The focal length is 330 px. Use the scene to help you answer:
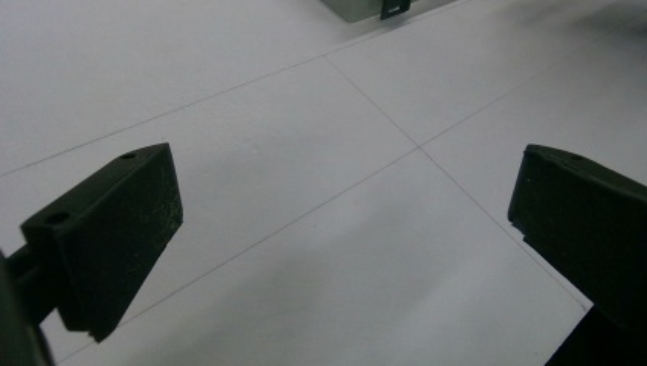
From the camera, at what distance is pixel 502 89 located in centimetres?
22.6

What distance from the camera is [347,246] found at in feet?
0.499

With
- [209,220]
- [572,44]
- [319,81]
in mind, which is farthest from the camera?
[572,44]

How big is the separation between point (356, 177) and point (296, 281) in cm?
6.2

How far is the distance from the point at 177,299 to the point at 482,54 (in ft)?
0.835

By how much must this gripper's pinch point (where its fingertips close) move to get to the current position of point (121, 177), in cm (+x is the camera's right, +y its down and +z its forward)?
(-4.6, 0.4, -4.0)

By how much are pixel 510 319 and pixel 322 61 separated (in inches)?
7.09

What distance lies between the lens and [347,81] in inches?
8.38

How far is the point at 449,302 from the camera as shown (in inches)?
5.64

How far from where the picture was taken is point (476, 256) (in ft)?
0.513

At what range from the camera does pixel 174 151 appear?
169 millimetres

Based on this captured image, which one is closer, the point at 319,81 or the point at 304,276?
the point at 304,276

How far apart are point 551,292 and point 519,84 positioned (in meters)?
0.147

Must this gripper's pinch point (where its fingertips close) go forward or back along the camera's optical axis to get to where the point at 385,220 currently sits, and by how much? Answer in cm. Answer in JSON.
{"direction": "forward", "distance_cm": 5.4}

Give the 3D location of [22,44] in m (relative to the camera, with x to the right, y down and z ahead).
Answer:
(-0.181, -0.083, 0.198)

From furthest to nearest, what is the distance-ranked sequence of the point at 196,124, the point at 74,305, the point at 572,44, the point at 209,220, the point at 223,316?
the point at 572,44, the point at 196,124, the point at 209,220, the point at 223,316, the point at 74,305

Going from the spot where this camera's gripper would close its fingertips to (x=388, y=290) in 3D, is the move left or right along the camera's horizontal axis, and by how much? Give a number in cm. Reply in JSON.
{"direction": "right", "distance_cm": 2.3}

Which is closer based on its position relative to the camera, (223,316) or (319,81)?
(223,316)

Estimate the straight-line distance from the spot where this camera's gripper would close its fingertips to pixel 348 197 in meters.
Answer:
0.060

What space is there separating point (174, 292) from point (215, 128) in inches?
3.45

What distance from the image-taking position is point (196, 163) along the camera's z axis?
0.548ft

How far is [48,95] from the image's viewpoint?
0.180 m

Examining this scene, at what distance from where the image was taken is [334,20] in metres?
0.248

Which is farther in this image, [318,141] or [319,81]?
[319,81]

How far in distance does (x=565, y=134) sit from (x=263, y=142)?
0.618ft

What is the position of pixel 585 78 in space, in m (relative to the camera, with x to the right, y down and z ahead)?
(0.193, -0.077, 0.243)

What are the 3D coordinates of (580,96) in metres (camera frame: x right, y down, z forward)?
(0.180, -0.061, 0.230)
